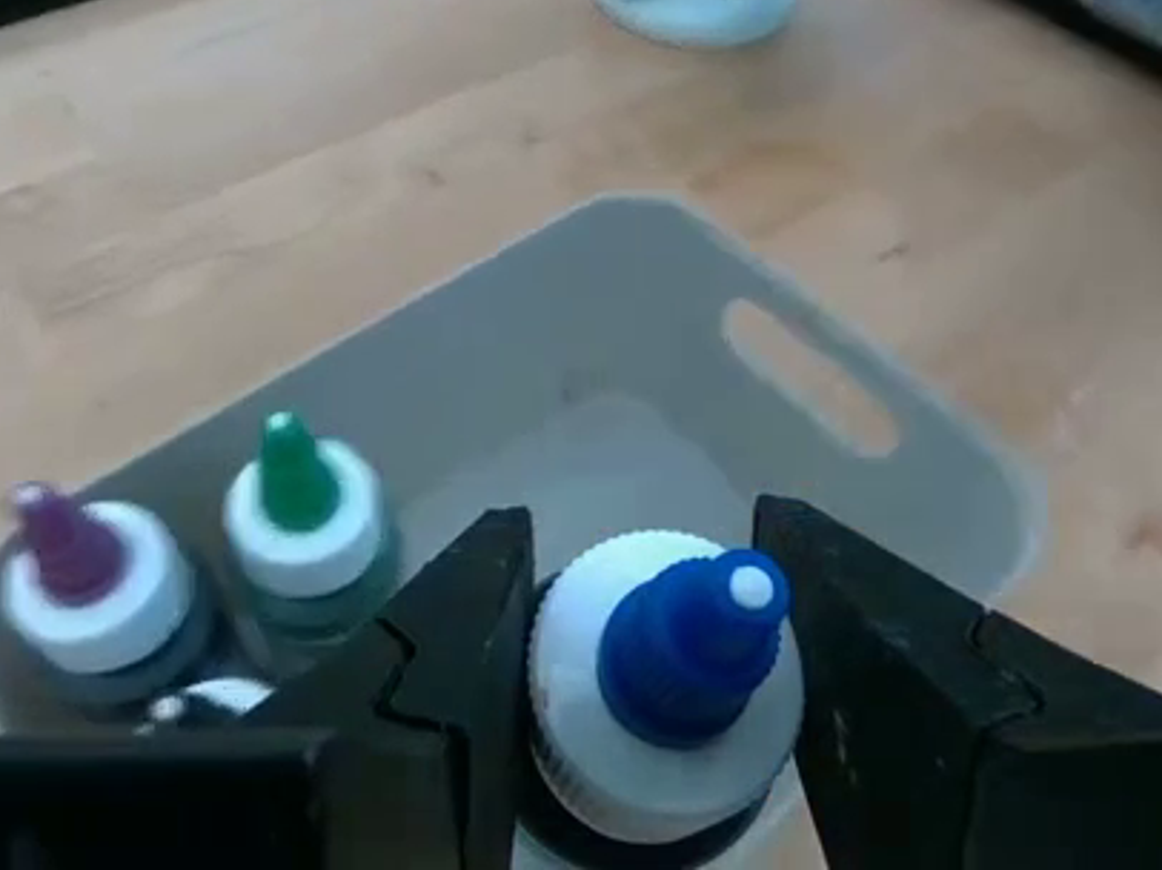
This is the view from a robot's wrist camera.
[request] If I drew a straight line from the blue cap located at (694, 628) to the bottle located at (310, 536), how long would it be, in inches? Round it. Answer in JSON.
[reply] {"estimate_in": 4}
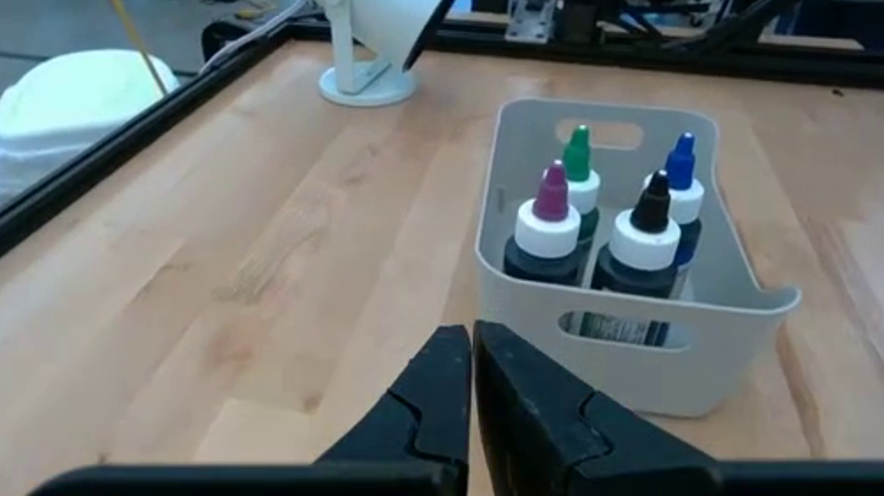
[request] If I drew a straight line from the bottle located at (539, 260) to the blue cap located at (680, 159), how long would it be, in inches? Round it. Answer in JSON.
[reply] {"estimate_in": 3}
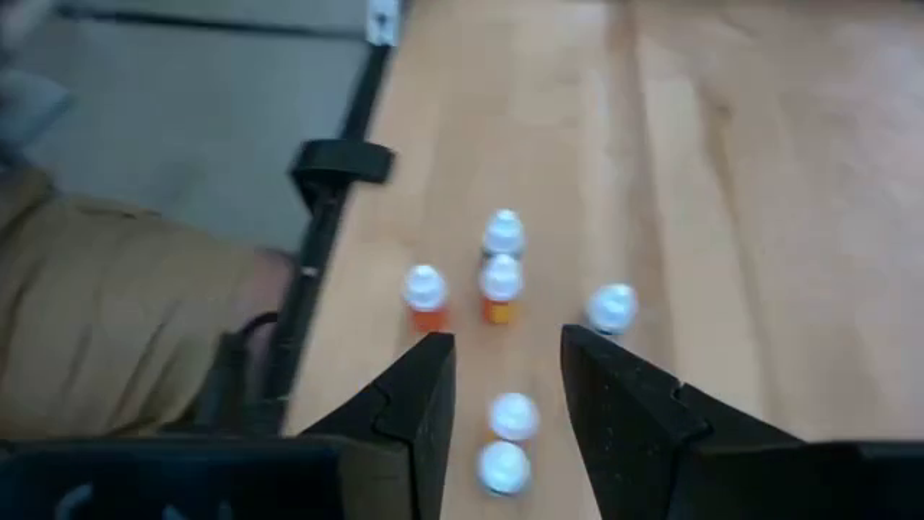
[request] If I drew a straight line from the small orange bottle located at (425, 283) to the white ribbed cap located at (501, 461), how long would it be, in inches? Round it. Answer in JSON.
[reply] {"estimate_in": 3}
